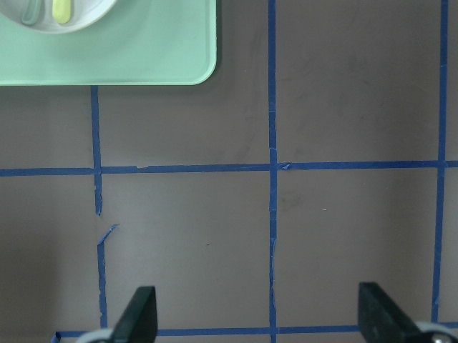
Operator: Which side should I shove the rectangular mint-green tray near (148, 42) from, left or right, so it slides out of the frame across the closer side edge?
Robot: right
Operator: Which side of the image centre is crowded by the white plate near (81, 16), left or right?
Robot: left
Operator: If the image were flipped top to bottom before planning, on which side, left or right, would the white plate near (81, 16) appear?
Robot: left
